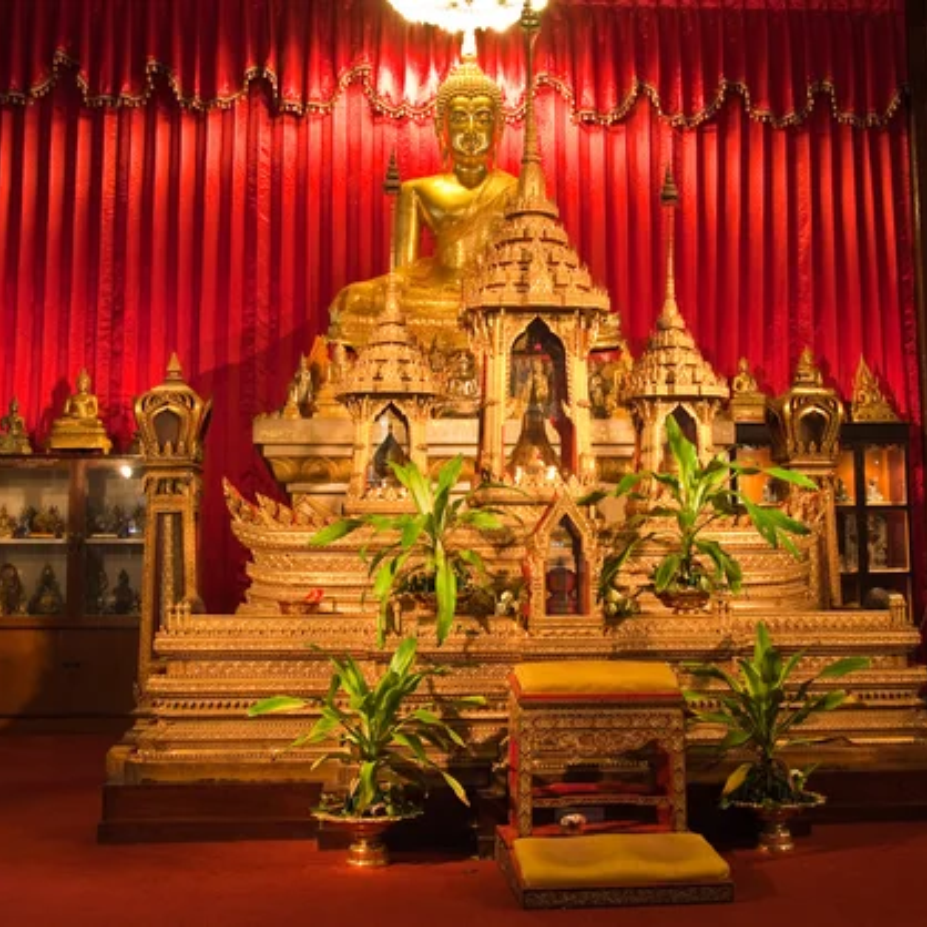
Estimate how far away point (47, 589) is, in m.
7.18
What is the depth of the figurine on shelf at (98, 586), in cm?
719.5
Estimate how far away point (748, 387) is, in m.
7.71
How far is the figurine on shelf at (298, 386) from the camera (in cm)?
655.9
